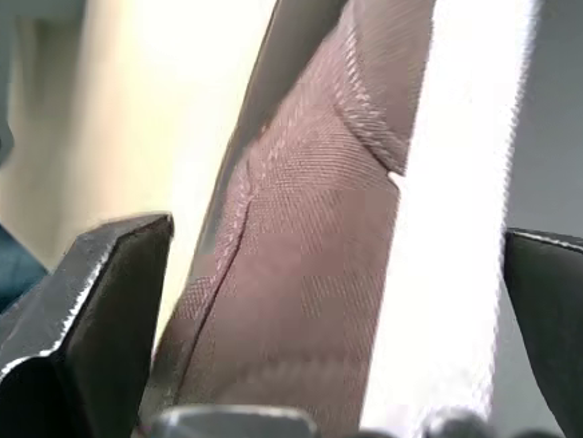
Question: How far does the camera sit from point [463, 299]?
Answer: About 8.6 cm

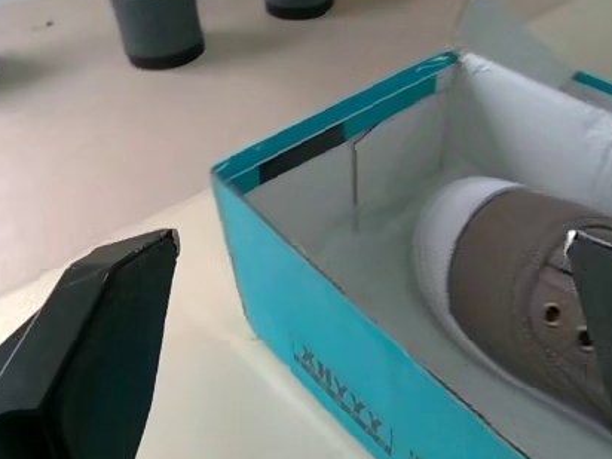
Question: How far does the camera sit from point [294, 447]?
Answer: About 21.1 cm

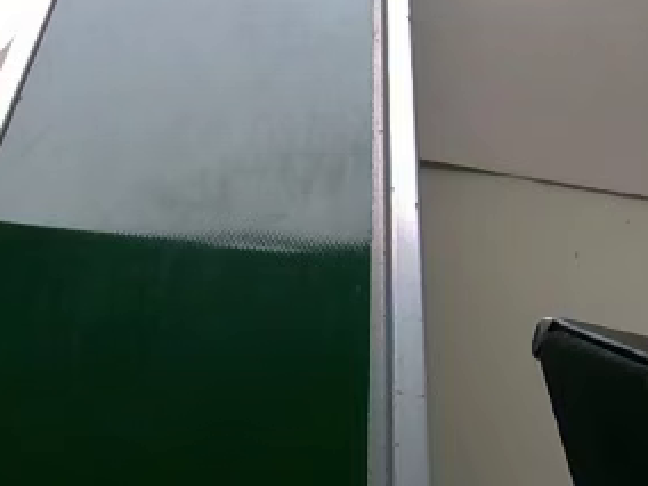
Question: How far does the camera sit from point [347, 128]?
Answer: About 19.7 cm

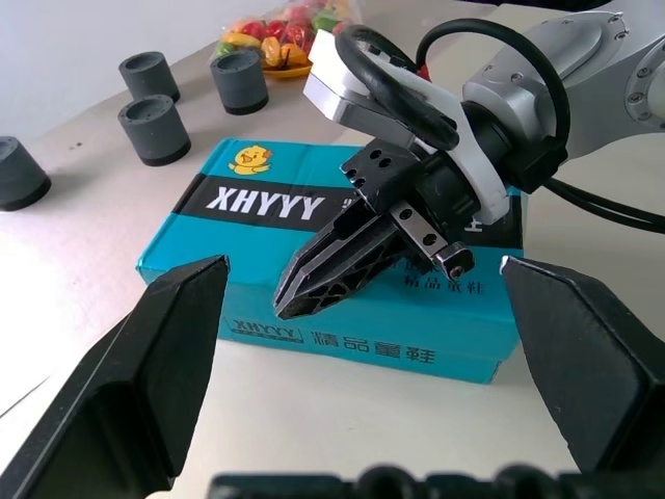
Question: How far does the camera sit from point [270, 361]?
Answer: About 27.4 cm

